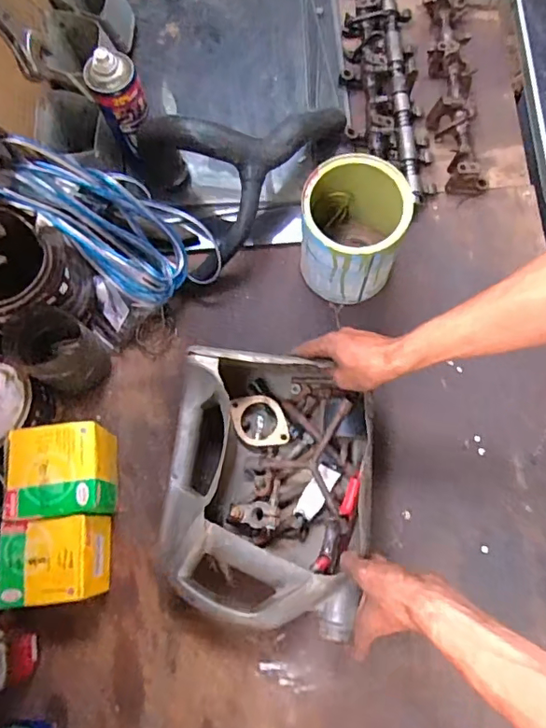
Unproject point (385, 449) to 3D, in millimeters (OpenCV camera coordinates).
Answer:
(146, 110, 702)

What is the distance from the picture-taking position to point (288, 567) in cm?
58.3

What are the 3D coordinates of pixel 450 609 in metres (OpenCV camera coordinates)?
(0.153, 0.210, 0.470)

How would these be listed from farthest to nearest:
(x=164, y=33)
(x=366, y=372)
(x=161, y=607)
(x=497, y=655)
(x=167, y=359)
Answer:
(x=164, y=33) → (x=167, y=359) → (x=161, y=607) → (x=366, y=372) → (x=497, y=655)

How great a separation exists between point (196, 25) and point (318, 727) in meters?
1.00

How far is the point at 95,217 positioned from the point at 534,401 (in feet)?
2.09

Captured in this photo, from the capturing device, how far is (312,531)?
666 millimetres

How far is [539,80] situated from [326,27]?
361 millimetres

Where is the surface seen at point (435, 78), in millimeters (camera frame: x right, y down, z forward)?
(267, -469, 849)

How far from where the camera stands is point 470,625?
451mm

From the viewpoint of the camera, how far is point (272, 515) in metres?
0.63

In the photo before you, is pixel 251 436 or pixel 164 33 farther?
pixel 164 33

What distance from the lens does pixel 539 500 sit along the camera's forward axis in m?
0.67

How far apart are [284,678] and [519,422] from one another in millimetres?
425

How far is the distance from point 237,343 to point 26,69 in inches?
17.02

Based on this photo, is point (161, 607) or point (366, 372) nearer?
point (366, 372)

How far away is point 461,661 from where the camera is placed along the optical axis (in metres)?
0.44

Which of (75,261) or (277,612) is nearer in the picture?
(277,612)

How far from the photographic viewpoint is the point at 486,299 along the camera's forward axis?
18.59 inches

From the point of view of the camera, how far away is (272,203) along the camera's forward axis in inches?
31.60

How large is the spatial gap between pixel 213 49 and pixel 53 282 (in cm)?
47.6

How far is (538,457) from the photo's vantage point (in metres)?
0.68

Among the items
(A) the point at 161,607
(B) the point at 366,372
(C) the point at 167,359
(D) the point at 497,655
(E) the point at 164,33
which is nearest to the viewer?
(D) the point at 497,655
